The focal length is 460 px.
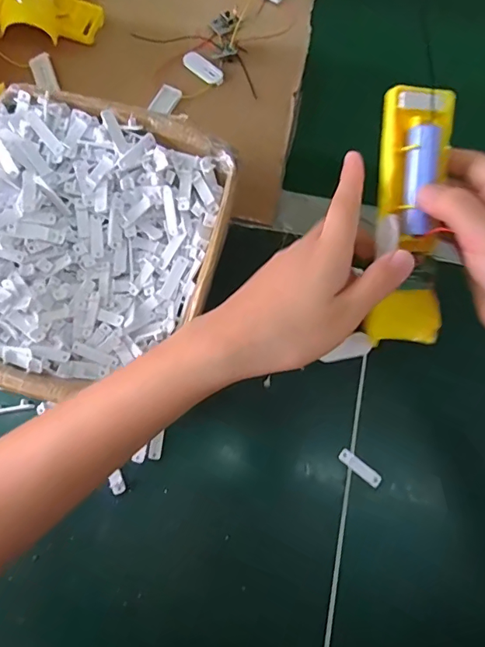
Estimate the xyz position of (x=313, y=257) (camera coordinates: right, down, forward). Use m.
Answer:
(0.041, -0.038, 0.261)

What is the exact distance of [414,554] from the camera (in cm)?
45.4

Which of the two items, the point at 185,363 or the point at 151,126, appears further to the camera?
the point at 151,126

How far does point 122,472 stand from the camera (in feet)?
1.22

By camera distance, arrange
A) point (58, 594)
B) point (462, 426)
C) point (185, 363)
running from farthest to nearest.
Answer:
point (462, 426)
point (58, 594)
point (185, 363)

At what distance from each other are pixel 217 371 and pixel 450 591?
0.35 metres

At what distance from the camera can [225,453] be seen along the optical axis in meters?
0.38

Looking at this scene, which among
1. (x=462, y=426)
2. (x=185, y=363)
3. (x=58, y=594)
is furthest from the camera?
(x=462, y=426)

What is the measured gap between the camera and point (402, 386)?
48.2 centimetres

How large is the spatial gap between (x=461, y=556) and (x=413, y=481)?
7.5 cm

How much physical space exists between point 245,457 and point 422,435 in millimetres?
205

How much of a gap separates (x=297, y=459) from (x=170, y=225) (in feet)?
0.72

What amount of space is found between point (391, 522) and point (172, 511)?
0.794 ft

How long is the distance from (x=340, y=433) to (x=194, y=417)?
123 millimetres

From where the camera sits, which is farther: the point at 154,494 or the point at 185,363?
the point at 154,494

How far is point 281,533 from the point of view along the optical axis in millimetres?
360

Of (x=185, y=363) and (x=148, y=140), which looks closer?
(x=185, y=363)

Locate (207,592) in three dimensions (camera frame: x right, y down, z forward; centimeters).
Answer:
(-2.7, 20.7, 35.0)

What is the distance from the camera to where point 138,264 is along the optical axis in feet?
1.24

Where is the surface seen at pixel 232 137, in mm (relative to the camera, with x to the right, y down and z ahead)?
(-10, -183, 449)

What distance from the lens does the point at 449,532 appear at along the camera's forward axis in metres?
0.44

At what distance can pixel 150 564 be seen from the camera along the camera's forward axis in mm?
357

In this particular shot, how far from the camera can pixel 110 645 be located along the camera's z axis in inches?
13.30
